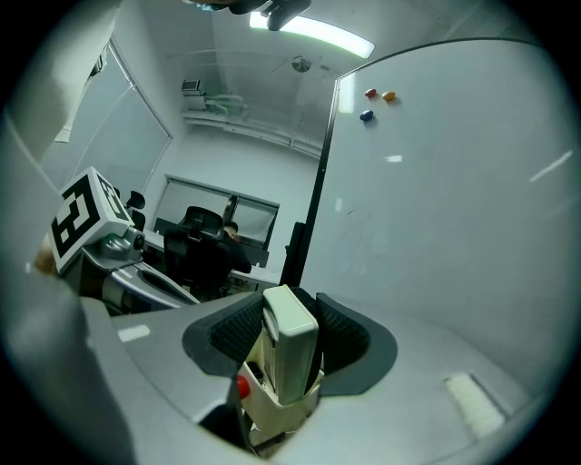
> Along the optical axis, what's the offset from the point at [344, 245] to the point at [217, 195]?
I'd say 1.95 m.
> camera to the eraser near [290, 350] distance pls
It's 0.07 m away.
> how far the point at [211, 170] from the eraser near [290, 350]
My estimate is 2.65 m.
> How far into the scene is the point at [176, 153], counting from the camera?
Somewhere near 1.95 m.
